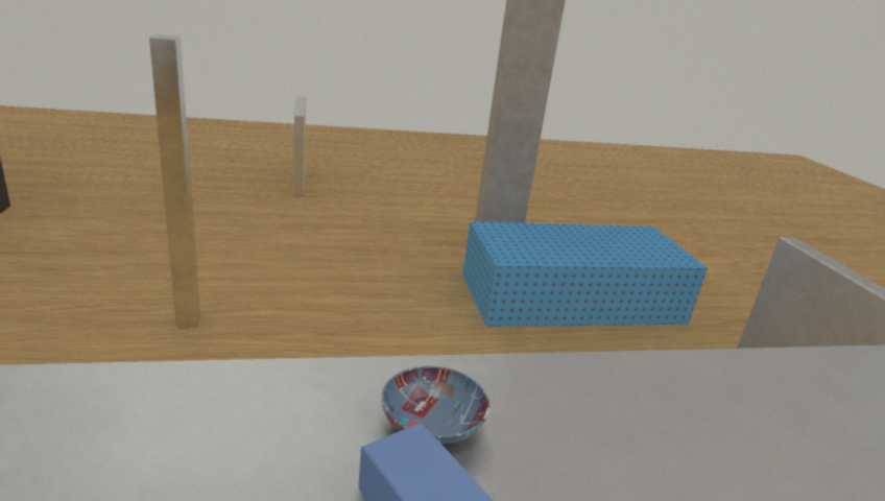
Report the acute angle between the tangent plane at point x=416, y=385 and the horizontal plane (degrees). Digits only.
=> 42
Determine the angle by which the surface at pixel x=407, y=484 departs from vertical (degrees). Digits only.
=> 90
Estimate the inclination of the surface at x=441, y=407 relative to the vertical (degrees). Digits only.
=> 90
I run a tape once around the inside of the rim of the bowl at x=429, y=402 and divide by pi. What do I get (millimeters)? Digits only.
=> 89
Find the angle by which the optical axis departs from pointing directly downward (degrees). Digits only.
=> 65
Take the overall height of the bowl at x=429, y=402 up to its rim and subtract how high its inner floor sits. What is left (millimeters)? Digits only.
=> 21
